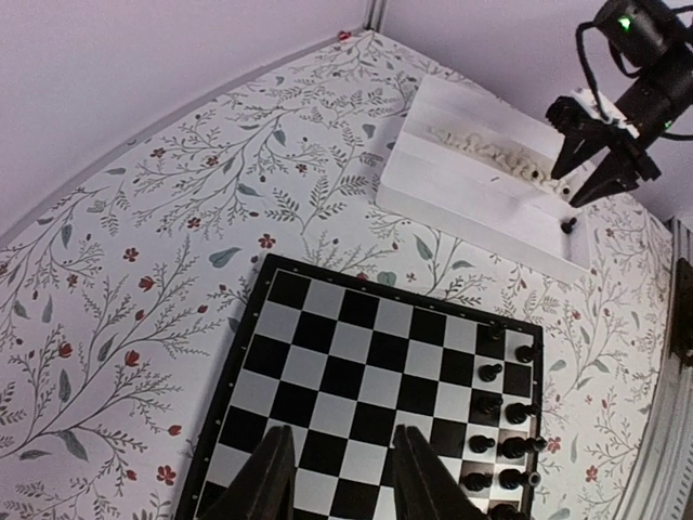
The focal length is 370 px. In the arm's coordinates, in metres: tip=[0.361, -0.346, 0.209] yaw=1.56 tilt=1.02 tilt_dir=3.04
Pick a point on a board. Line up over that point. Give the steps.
Board: pixel (342, 358)
Spot straight below the gripper: (309, 455)
Gap right in the picture ≈ 0.025 m
Gap up in the picture ≈ 0.079 m
Picture right, in the arm's axes = (cos(yaw), sin(yaw)) = (cos(1.56), sin(1.56)) = (0.011, 1.000)
Picture up, in the arm's axes = (-sin(yaw), cos(yaw)) = (-1.000, 0.011)
Move = gap right * picture right + gap up * picture up = 0.025 * (0.011, 1.000) + 0.079 * (-1.000, 0.011) = (-0.079, 0.026) m
Target = tip + move = (0.361, -0.346) + (-0.079, 0.026) = (0.282, -0.320) m
Length of the move = sqrt((-0.079)^2 + 0.026^2) = 0.083 m
Lined up before moving (within 0.02 m)? 0.083 >= 0.02, so no
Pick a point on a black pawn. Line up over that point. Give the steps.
Black pawn: pixel (489, 371)
Spot straight below the gripper: (309, 455)
Gap right in the picture ≈ 0.153 m
Gap up in the picture ≈ 0.065 m
Picture right, in the arm's axes = (cos(yaw), sin(yaw)) = (cos(1.56), sin(1.56)) = (0.011, 1.000)
Picture up, in the arm's axes = (-sin(yaw), cos(yaw)) = (-1.000, 0.011)
Move = gap right * picture right + gap up * picture up = 0.153 * (0.011, 1.000) + 0.065 * (-1.000, 0.011) = (-0.063, 0.154) m
Target = tip + move = (0.361, -0.346) + (-0.063, 0.154) = (0.298, -0.192) m
Length of the move = sqrt((-0.063)^2 + 0.154^2) = 0.166 m
Lined up before moving (within 0.02 m)? 0.166 >= 0.02, so no
